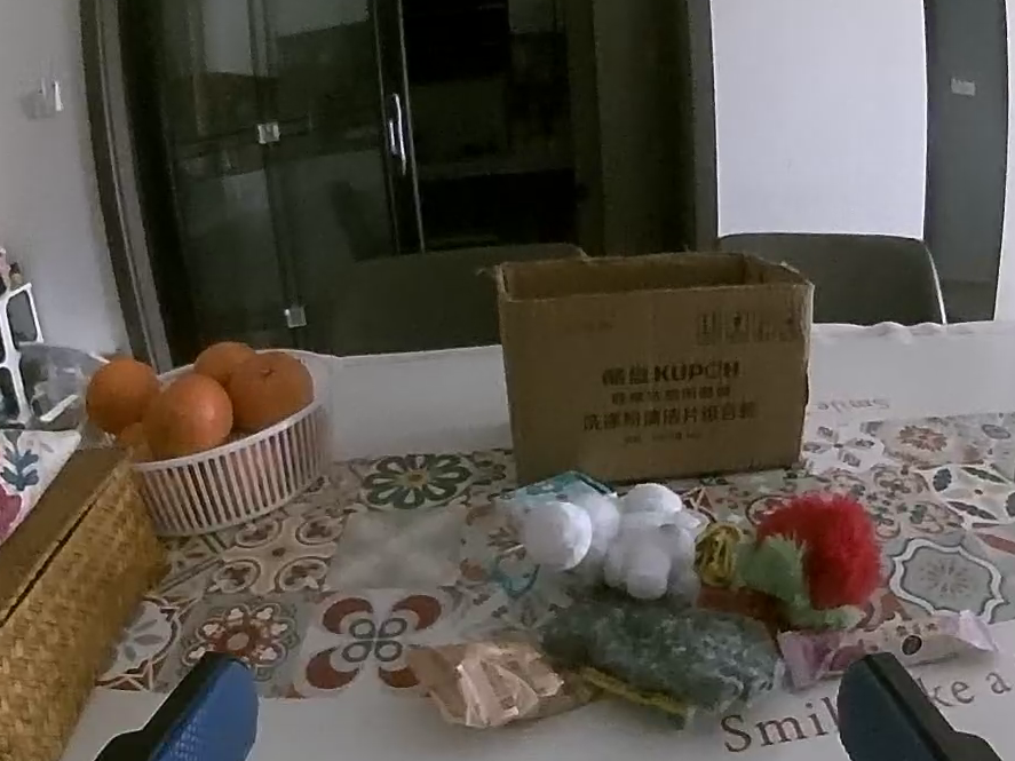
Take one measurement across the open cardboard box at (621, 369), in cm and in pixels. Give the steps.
True span ≈ 23.2 cm
Endpoints: (504, 376), (809, 359)
Span in the image = √((809 - 504)² + (376 - 359)²) = 305 px
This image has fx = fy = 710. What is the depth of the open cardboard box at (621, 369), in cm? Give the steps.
Depth = focal length × true span / span in the image = 710 × 23.2 / 305 = 54.0 cm
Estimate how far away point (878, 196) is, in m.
1.589
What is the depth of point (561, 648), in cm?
36.3
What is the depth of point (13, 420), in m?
1.524
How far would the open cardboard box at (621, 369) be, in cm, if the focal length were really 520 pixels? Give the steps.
Depth = focal length × true span / span in the image = 520 × 23.2 / 305 = 39.6 cm
